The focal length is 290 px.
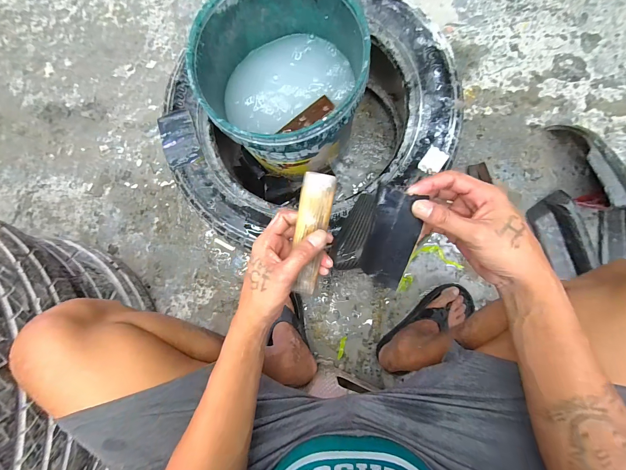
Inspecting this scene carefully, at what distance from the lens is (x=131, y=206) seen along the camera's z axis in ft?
2.732

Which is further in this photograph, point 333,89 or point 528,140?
point 528,140

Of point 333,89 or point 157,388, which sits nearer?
point 157,388

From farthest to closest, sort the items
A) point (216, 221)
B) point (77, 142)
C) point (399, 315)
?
point (77, 142), point (399, 315), point (216, 221)

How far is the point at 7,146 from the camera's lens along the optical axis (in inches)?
35.99

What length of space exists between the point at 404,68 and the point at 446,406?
1.922 ft

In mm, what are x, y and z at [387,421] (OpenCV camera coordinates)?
(103, 255, 395)

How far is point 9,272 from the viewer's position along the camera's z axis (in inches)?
16.77

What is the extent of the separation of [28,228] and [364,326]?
1028 millimetres

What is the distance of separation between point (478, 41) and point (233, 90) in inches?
27.21

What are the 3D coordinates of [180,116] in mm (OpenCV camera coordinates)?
(-270, -242, 586)

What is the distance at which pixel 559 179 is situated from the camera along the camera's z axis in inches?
28.43

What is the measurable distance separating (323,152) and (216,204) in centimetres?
24.1

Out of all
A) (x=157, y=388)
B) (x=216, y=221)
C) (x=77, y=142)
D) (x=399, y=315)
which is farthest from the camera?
(x=77, y=142)

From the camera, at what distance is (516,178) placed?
726 millimetres

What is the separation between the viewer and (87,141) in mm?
878

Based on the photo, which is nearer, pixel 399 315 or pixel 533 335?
pixel 533 335

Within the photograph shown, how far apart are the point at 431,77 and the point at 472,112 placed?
0.296 meters

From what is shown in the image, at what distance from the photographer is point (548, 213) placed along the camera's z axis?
681 mm

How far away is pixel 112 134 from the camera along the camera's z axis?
0.869m

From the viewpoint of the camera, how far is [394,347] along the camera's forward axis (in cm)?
60.2

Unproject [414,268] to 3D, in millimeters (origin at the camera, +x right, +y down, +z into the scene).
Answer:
(252, 83, 715)

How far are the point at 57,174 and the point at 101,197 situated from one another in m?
0.180
